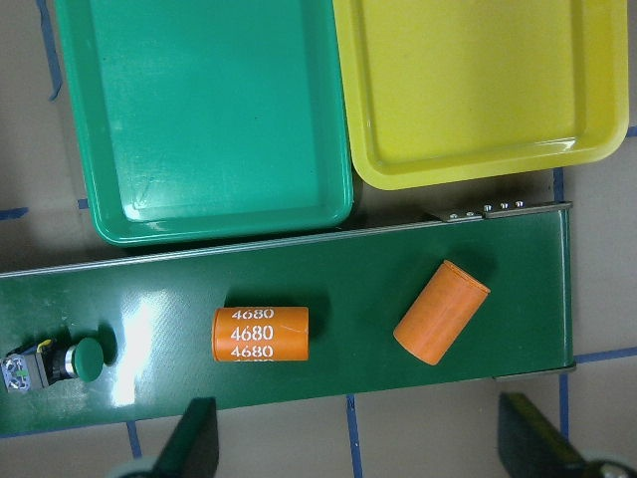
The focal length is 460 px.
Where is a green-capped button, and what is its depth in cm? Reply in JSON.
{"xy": [87, 358], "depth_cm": 40.6}
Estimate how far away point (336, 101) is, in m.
0.429
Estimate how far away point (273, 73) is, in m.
0.446
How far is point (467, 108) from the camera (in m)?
0.455
